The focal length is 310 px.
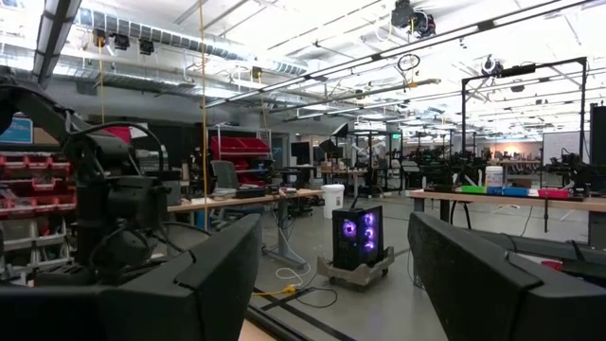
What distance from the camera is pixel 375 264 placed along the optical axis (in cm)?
241.9

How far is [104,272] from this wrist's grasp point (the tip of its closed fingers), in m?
0.484

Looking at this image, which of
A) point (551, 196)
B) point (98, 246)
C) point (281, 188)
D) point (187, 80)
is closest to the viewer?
point (98, 246)

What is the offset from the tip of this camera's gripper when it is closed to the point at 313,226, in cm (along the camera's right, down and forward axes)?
(12.4, 72.5, 405.7)

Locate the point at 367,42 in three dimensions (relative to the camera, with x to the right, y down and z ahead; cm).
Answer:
(83.4, -169.3, 398.8)

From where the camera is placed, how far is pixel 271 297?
2.222 m

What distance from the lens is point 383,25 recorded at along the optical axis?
3583 millimetres

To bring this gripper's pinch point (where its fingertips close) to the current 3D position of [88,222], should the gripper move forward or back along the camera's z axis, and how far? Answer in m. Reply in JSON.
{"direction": "forward", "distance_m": 0.339}

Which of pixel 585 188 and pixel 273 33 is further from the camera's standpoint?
pixel 273 33

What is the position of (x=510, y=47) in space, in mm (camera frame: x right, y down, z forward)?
(2678, -1607, 3931)

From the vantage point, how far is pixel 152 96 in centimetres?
460.6

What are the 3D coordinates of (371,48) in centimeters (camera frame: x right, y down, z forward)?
(91.4, -166.3, 413.0)

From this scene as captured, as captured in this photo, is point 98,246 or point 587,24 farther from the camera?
point 587,24

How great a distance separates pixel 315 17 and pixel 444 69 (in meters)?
2.223

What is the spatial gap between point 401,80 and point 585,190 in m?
3.647

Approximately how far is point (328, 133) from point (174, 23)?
2.682 m

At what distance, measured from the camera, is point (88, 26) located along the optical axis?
9.844 feet

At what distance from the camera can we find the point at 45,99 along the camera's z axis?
48.2 centimetres

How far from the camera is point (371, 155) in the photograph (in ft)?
15.630

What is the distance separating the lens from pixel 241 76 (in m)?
4.724

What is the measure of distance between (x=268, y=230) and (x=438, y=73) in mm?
3432

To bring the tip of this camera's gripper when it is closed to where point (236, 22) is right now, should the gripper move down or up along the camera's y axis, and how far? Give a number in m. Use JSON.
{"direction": "up", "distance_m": 1.769}

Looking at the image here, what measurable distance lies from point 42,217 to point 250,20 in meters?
2.835

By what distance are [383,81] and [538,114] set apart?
213.4 cm

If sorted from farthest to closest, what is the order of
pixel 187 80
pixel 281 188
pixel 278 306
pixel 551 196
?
pixel 187 80, pixel 281 188, pixel 278 306, pixel 551 196

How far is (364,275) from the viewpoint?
7.574 feet
